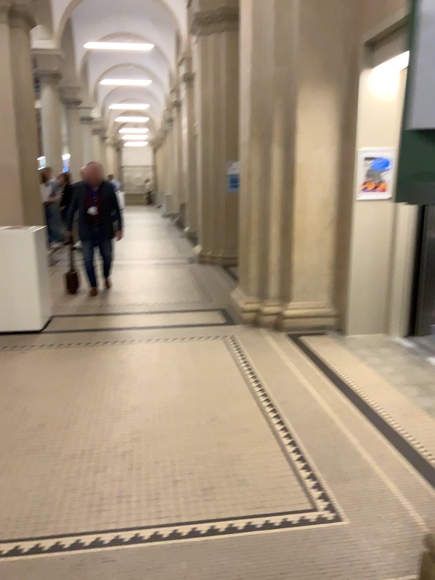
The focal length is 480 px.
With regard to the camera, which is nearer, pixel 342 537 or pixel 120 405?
pixel 342 537

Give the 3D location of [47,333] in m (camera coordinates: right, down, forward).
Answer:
(-1.65, 0.43, 4.67)

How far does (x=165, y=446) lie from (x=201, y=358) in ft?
4.51

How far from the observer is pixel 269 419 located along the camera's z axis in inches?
118

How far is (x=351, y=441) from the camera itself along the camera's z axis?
2729 millimetres

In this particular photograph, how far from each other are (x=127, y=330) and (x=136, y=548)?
9.45 ft

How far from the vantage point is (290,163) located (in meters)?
4.65

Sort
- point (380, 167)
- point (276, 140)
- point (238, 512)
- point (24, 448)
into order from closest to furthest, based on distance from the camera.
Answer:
point (238, 512) → point (24, 448) → point (380, 167) → point (276, 140)

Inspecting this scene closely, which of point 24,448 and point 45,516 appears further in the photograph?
point 24,448

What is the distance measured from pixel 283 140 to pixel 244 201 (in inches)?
27.9

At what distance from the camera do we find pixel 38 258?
4.73m

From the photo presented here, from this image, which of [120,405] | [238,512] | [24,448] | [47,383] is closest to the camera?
[238,512]

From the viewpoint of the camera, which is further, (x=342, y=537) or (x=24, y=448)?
(x=24, y=448)

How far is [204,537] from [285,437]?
2.99 feet

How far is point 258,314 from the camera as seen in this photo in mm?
4934

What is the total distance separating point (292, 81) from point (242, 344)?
2.48m

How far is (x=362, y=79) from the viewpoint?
14.0 feet

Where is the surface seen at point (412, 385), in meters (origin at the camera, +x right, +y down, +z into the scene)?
(1.41, 0.70, 3.51)

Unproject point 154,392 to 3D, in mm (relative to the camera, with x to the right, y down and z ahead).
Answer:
(-452, 729, 3391)

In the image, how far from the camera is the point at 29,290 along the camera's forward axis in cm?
452

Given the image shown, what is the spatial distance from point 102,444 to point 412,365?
2.55 m

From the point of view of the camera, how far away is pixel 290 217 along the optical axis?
188 inches

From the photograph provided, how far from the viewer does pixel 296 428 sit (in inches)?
114
